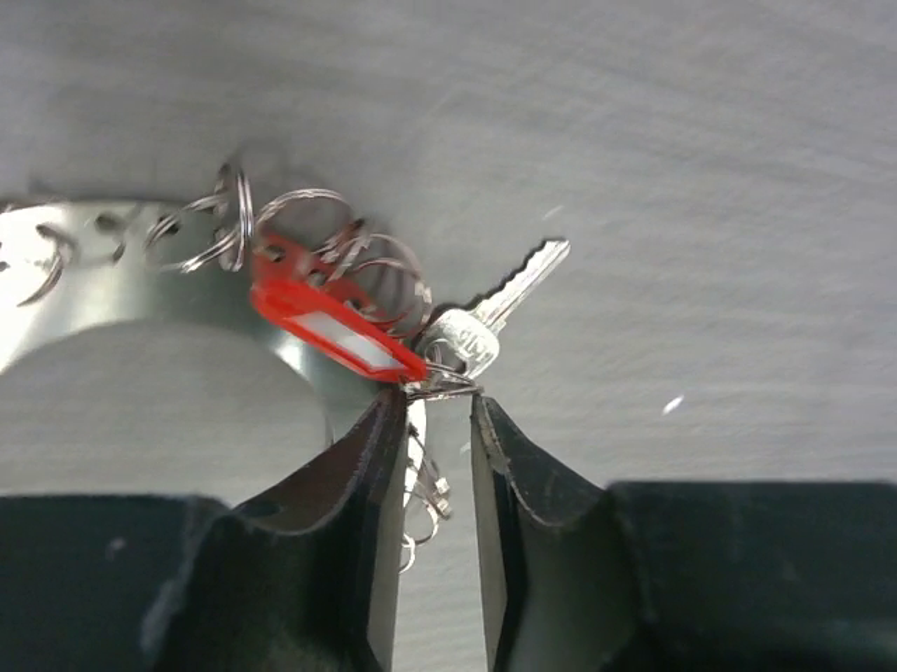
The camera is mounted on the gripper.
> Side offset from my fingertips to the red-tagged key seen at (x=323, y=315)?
Close to 1.0 in left.
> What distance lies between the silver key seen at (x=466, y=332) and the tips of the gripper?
0.9 in.
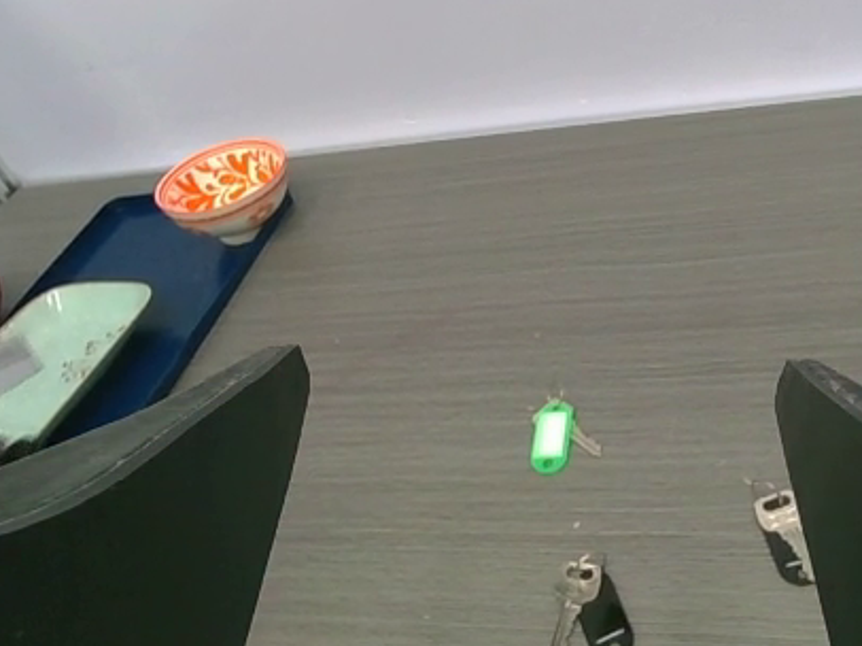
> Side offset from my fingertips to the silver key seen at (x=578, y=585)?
Close to 0.6 in right.
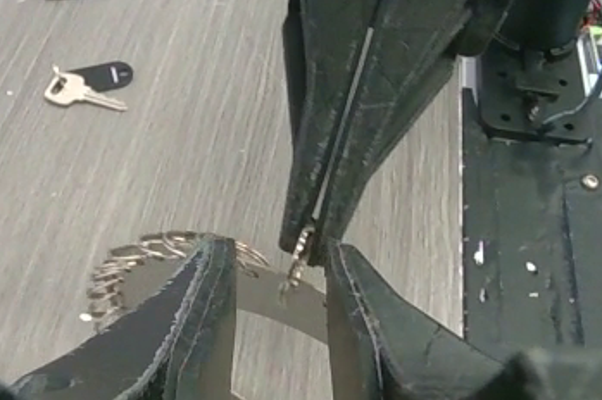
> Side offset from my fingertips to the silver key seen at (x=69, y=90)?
Close to 5.4 in left.
